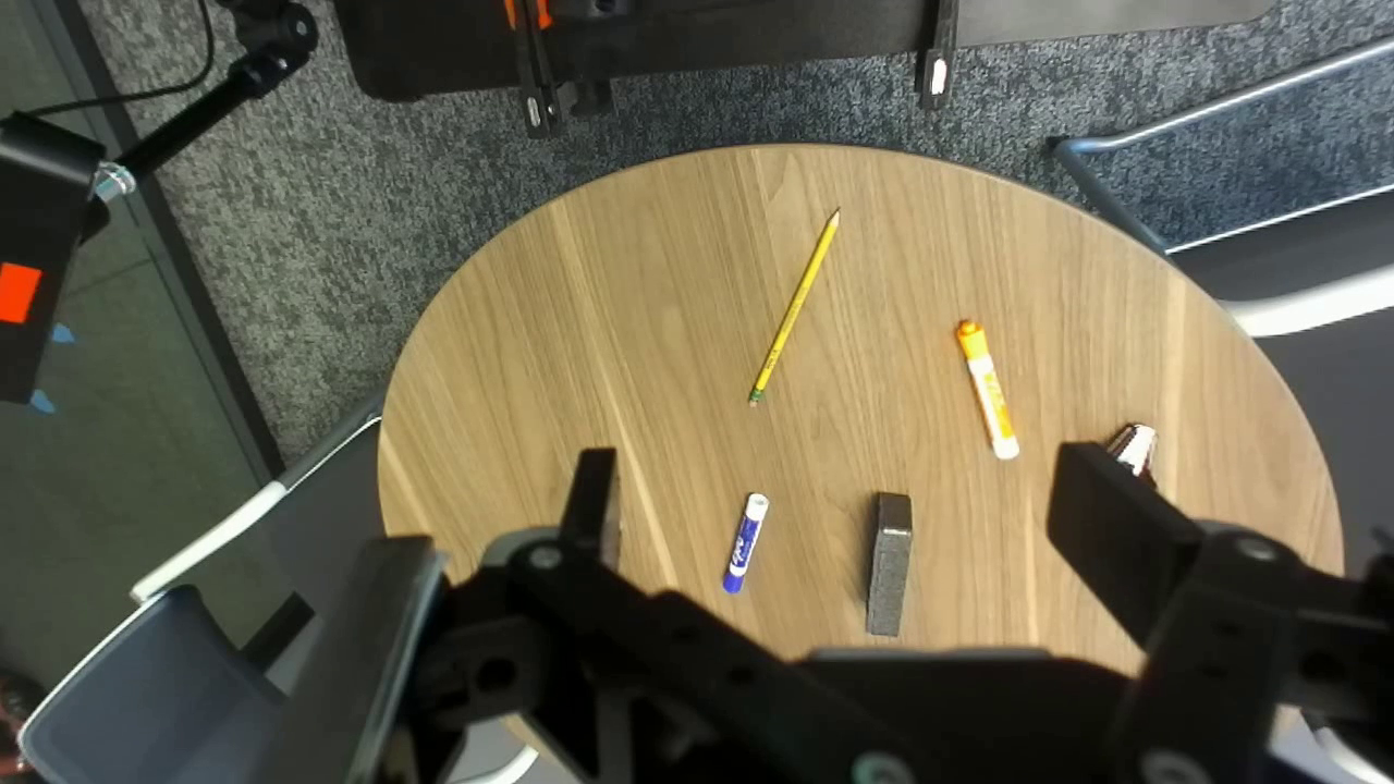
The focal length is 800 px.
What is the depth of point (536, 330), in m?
0.718
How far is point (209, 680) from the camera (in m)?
1.308
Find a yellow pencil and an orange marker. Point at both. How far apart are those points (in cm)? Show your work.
Yellow pencil: at (830, 230), depth ≈ 61.4 cm
Orange marker: at (970, 333), depth ≈ 61.9 cm
Difference in the image plane ≈ 13.5 cm
Depth difference = 61.9 - 61.4 = 0.5 cm
Distance = √(difference in the image plane² + depth difference²) = √(13.5² + 0.5²) = 13.5 cm
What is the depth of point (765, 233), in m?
0.629
